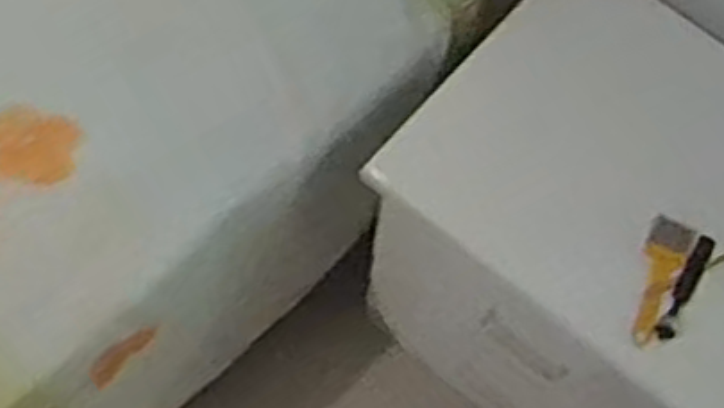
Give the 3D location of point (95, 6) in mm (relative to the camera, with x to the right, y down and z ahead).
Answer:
(-270, -200, 1092)

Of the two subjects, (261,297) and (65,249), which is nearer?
(65,249)

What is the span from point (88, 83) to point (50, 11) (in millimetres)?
98

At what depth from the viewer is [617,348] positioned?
103.3 cm

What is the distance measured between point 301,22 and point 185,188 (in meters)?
0.201

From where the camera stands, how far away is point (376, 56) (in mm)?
1120

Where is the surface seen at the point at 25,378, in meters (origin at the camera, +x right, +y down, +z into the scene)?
(-0.305, 0.158, 0.988)

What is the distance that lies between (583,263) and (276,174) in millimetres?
318

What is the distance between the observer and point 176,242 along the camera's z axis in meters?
1.048

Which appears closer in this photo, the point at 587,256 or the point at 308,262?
the point at 587,256

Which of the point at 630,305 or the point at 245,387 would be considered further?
the point at 245,387

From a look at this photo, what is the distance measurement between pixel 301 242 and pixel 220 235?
38.2 centimetres

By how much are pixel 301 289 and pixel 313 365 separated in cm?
12.1

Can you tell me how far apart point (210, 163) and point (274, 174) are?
2.51 inches

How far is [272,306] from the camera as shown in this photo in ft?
4.812

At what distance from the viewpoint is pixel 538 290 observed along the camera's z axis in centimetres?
106.5

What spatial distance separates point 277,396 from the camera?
4.952ft

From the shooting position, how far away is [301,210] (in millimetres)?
1411

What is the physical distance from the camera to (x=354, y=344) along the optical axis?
1497mm

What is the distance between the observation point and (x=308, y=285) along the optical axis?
1.460 meters

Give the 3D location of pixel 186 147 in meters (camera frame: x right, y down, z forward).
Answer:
(-0.171, -0.055, 1.054)
